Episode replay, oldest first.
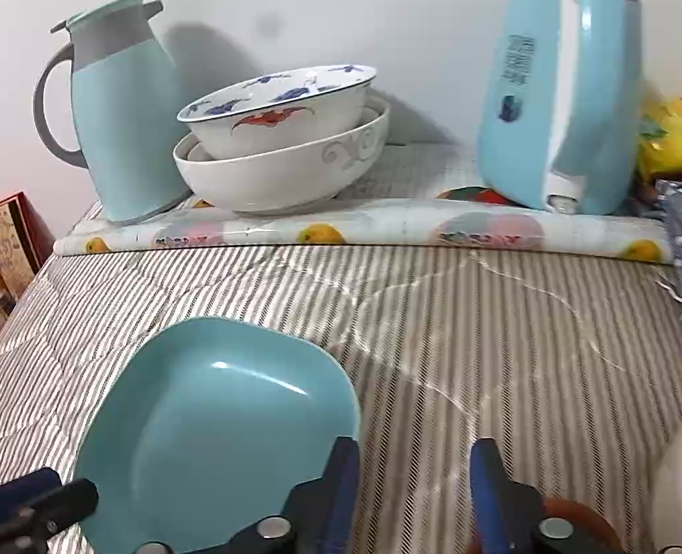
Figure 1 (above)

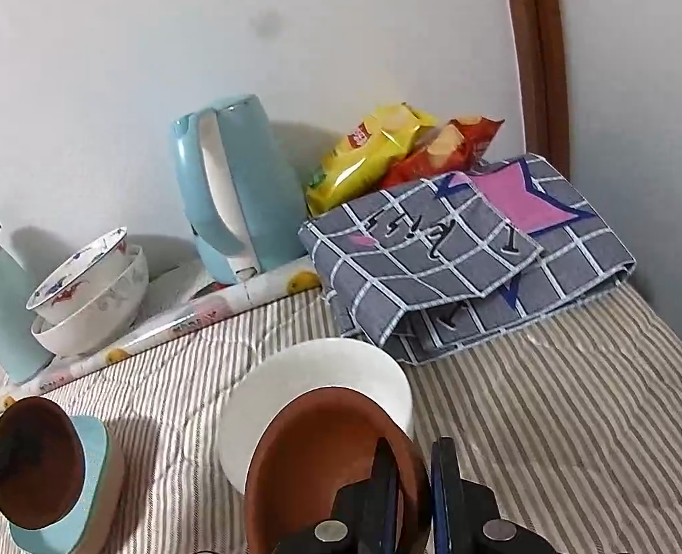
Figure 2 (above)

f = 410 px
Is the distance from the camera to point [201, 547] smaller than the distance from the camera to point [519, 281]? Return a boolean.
true
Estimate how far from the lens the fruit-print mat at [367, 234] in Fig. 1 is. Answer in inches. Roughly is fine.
Maybe 12 inches.
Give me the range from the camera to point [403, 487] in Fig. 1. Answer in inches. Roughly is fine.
It's roughly 7 inches from the lens.
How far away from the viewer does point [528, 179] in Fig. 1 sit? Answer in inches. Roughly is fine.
The depth is 12 inches.
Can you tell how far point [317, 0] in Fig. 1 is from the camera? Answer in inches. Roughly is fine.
14 inches.
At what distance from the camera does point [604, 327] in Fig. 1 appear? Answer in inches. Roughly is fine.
Point [604, 327] in Fig. 1 sits about 9 inches away.
